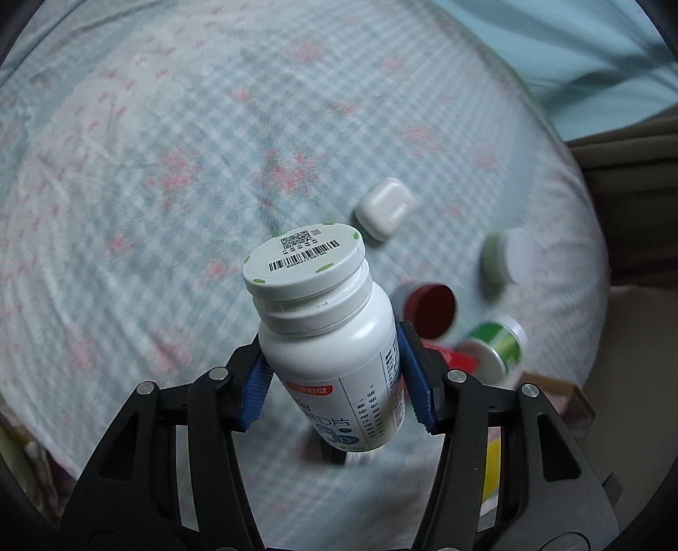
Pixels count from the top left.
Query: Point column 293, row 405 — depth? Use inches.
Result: 7.8 in
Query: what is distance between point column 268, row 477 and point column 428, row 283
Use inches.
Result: 9.5 in
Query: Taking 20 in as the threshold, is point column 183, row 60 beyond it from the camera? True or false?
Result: False
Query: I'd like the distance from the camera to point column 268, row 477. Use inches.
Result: 7.1 in
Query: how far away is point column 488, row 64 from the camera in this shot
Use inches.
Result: 12.9 in
